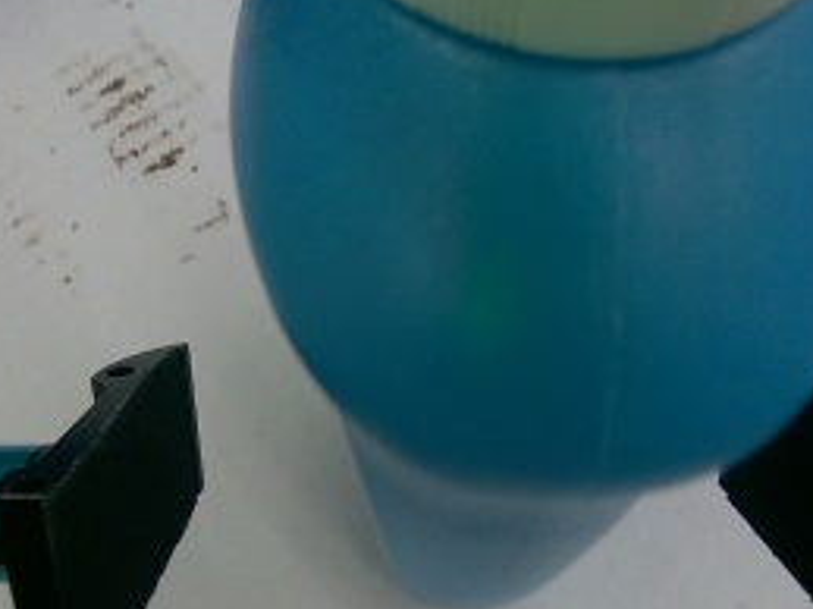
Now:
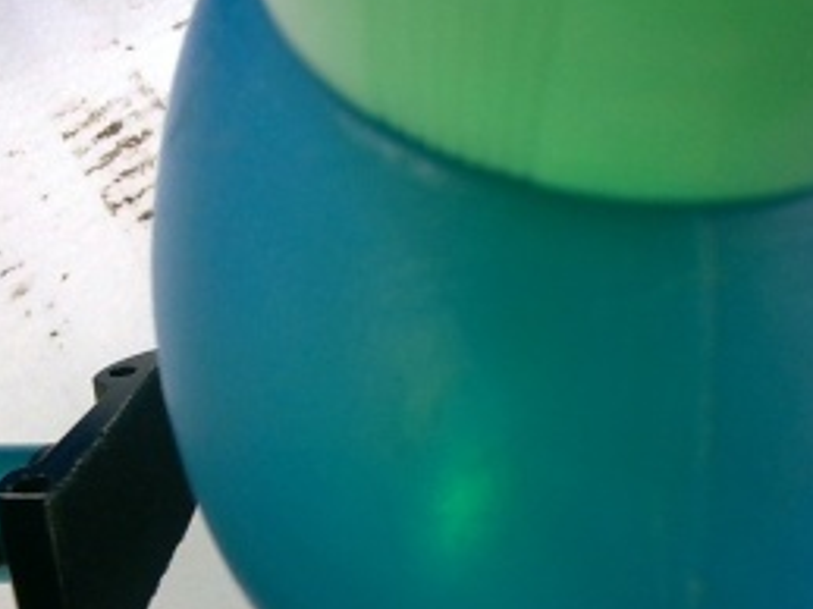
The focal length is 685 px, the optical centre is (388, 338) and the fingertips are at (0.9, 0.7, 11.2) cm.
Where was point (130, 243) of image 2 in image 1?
[137, 195]
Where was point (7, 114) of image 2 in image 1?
[12, 70]
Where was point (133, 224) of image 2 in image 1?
[140, 175]
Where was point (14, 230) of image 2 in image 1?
[24, 182]
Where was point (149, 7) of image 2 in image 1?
out of view
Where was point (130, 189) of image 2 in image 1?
[135, 143]
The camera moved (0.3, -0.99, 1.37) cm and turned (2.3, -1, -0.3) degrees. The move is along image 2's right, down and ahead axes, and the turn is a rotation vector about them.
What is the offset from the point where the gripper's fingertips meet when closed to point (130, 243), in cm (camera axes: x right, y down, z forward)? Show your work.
In image 1: (137, 195)
Lens distortion: small
Without the rotation = (137, 195) rotated by (-2.3, 1, 0.3) degrees = (153, 223)
Shift in x = 153 − 130 = 23 px
Pixels from centre = 153 − 388 = -235 px
Depth = (focal length × move right − pixels from centre × move ahead) ÷ shift = (685 × 0.3 − (-235) × 1.37) ÷ 23 = (205.5 − (-321.95)) ÷ 23 = 527.45 ÷ 23 = 22.9 cm
Right of the camera = (x − centre x) × depth ÷ focal length = (130 − 388) × 22.9 ÷ 685 = -8.6 cm
Down from the camera = (y − centre y) × depth ÷ focal length = (243 − 338) × 22.9 ÷ 685 = -3.2 cm
From the fingertips = (right, down, depth) − fingertips = (-8.6, -3.2, 22.9) − (0.9, 0.7, 11.2) = (-9.5, -3.9, 11.7) cm
Would the fingertips close on that exact spot? no
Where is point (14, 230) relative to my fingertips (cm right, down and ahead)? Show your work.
In image 1: (24, 182)
Lens distortion: small
Without the rotation = (24, 182) rotated by (-2.3, 1, 0.3) degrees = (43, 210)
Shift in x = 43 − 14 = 29 px
Pixels from centre = 43 − 388 = -345 px
Depth = (focal length × move right − pixels from centre × move ahead) ÷ shift = (685 × 0.3 − (-345) × 1.37) ÷ 29 = (205.5 − (-472.65)) ÷ 29 = 678.15 ÷ 29 = 23.4 cm
Right of the camera = (x − centre x) × depth ÷ focal length = (14 − 388) × 23.4 ÷ 685 = -12.8 cm
Down from the camera = (y − centre y) × depth ÷ focal length = (230 − 338) × 23.4 ÷ 685 = -3.7 cm
From the fingertips = (right, down, depth) − fingertips = (-12.8, -3.7, 23.4) − (0.9, 0.7, 11.2) = (-13.7, -4.4, 12.2) cm
Would the fingertips close on that exact spot? no
